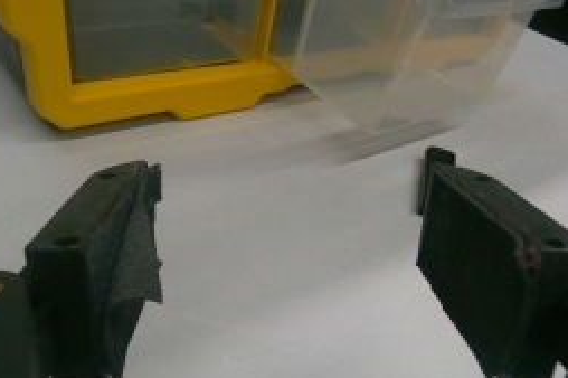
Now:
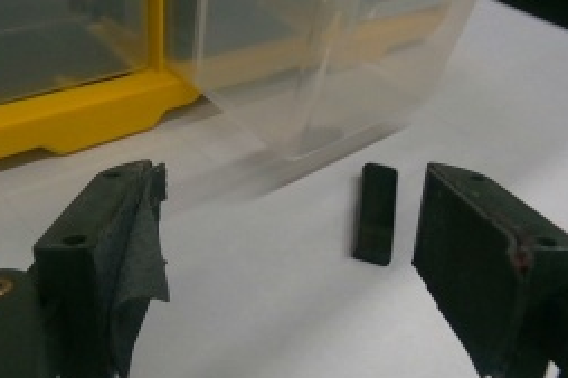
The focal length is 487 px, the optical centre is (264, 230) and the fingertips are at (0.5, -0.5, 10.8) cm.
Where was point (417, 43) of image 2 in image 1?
[471, 63]
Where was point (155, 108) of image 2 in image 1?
[255, 91]
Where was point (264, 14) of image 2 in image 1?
[345, 27]
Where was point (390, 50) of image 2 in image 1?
[449, 63]
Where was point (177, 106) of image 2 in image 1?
[273, 92]
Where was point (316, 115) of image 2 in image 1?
[393, 106]
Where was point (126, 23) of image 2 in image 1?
[236, 23]
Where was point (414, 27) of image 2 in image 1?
[471, 48]
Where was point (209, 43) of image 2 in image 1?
[308, 40]
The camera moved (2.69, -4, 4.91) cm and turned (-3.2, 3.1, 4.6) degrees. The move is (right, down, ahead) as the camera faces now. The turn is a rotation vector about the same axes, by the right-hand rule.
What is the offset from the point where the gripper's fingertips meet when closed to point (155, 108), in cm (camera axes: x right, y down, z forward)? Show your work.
Match in image 1: (255, 91)
Lens distortion: small
Without the rotation = (255, 91) rotated by (3.2, -3.1, -4.6) degrees = (216, 63)
Parallax in x = 216 - 155 = 61 px
Pixels from centre = 216 - 264 = -48 px
Depth = (focal length * move right - pixels from centre * move ahead) / parallax = (487 * 2.69 - (-48) * 4.91) / 61 = (1310.03 - (-235.68)) / 61 = 1545.71 / 61 = 25.3 cm
Right of the camera = (x - centre x) * depth / focal length = (155 - 264) * 25.3 / 487 = -5.7 cm
Down from the camera = (y - centre y) * depth / focal length = (108 - 230) * 25.3 / 487 = -6.3 cm
From the fingertips = (right, down, depth) - fingertips = (-5.7, -6.3, 25.3) - (0.5, -0.5, 10.8) = (-6.2, -5.8, 14.5) cm
If I closed now, would that point be between the fingertips? no
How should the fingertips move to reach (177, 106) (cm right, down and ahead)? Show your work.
Match in image 1: (273, 92)
Lens distortion: small
Without the rotation = (273, 92) rotated by (3.2, -3.1, -4.6) degrees = (234, 63)
Parallax in x = 234 - 177 = 57 px
Pixels from centre = 234 - 264 = -30 px
Depth = (focal length * move right - pixels from centre * move ahead) / parallax = (487 * 2.69 - (-30) * 4.91) / 57 = (1310.03 - (-147.3)) / 57 = 1457.33 / 57 = 25.6 cm
Right of the camera = (x - centre x) * depth / focal length = (177 - 264) * 25.6 / 487 = -4.6 cm
Down from the camera = (y - centre y) * depth / focal length = (106 - 230) * 25.6 / 487 = -6.5 cm
From the fingertips = (right, down, depth) - fingertips = (-4.6, -6.5, 25.6) - (0.5, -0.5, 10.8) = (-5.1, -6.0, 14.8) cm
If I closed now, would that point be between the fingertips? no
